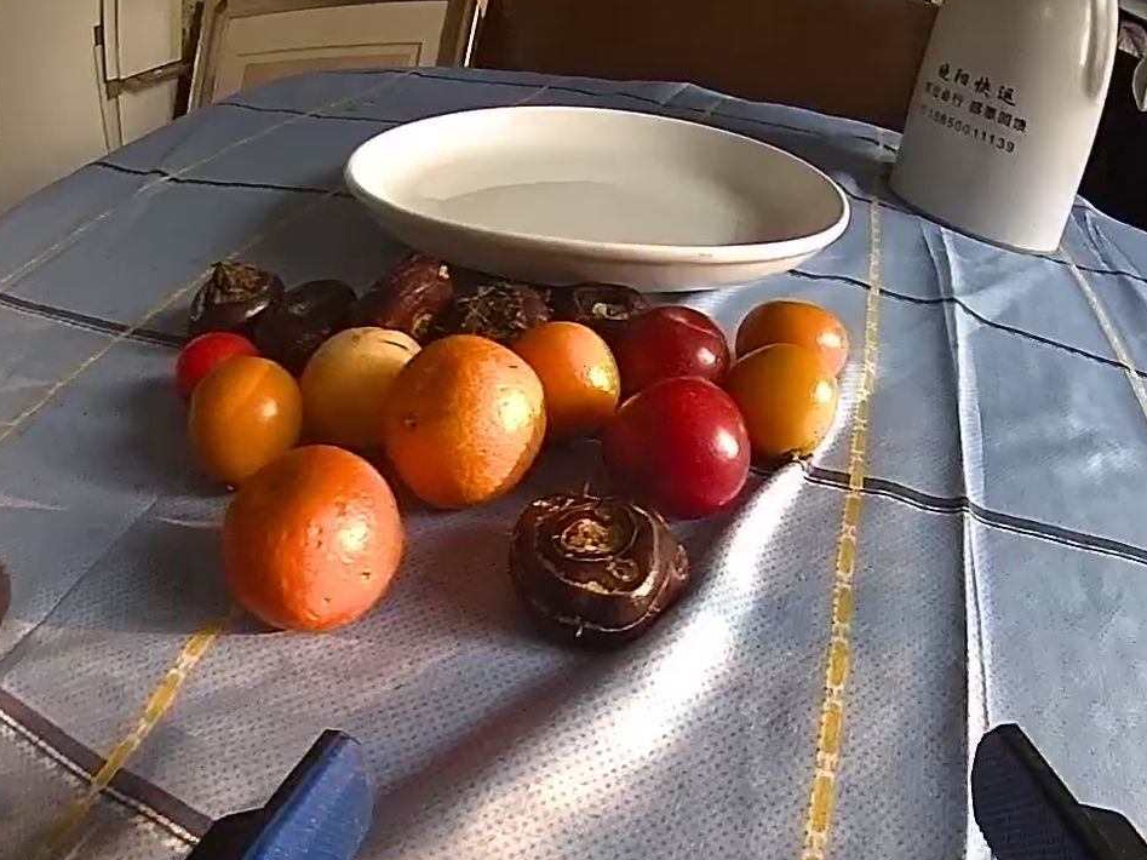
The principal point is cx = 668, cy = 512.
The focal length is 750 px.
Where in 3D space is the white thermos jug, relative to the camera? Use the camera axes x right, y up, z backward and give the answer in metres.
Answer: [0.219, 0.285, -0.393]
